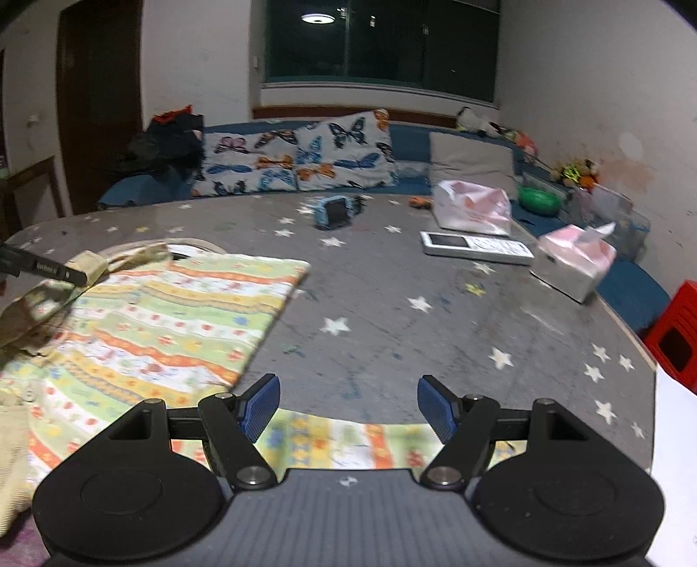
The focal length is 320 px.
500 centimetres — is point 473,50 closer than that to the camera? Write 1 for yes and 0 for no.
1
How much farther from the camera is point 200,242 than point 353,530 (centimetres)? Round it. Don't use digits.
thirty-six centimetres
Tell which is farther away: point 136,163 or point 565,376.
point 136,163
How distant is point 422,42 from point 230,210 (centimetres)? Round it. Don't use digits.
two hundred seventy-seven centimetres
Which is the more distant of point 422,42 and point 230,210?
point 422,42
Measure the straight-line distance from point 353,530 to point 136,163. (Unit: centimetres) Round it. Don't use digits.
one hundred seventy-four centimetres
